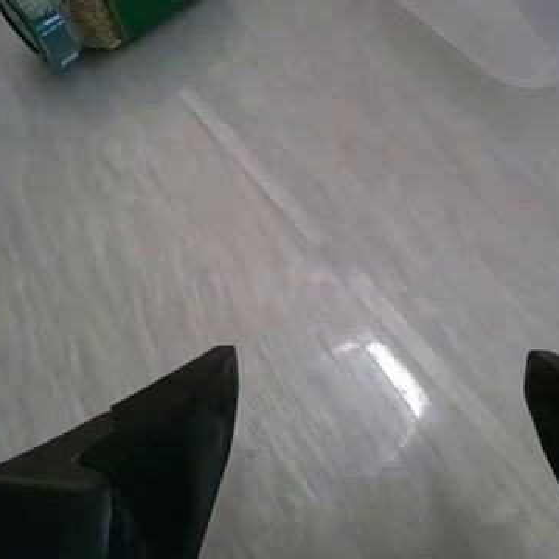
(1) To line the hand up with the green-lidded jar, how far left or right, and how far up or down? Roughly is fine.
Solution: Left: 5 inches, up: 3 inches.
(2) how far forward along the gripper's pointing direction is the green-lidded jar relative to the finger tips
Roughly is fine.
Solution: Approximately 6 inches.
